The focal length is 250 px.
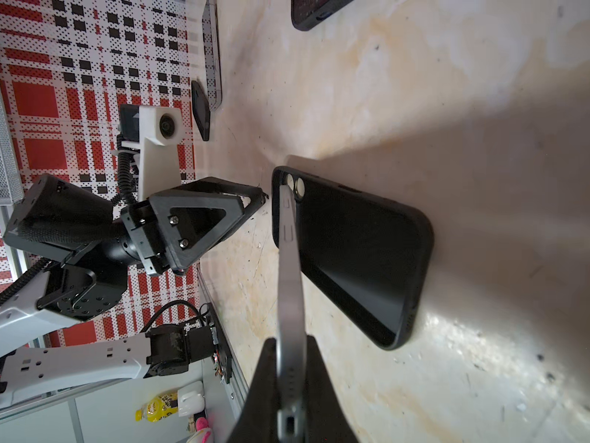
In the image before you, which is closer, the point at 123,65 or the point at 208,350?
the point at 208,350

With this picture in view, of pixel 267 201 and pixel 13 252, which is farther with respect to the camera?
pixel 13 252

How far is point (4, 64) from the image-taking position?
20.82 inches

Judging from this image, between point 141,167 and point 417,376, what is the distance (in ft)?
0.842

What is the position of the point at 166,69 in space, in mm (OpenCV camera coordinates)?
(-364, -402, 682)

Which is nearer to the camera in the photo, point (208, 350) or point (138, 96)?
point (208, 350)

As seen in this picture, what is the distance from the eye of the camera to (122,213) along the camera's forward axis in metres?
0.215

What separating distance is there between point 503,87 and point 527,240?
50 millimetres

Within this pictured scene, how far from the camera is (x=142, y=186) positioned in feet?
0.749

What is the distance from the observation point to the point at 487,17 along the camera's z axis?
8.8 centimetres

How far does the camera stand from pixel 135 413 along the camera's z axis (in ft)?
2.866

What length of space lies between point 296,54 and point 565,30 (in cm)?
16.2

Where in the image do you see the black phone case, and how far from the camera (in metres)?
(353, 249), 0.154 metres

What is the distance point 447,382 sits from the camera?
0.378 ft

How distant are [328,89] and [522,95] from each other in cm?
10.9

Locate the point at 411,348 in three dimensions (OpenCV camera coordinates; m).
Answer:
(0.060, 0.061, 0.130)

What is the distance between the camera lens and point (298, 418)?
0.069 m

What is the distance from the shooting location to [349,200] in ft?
0.498
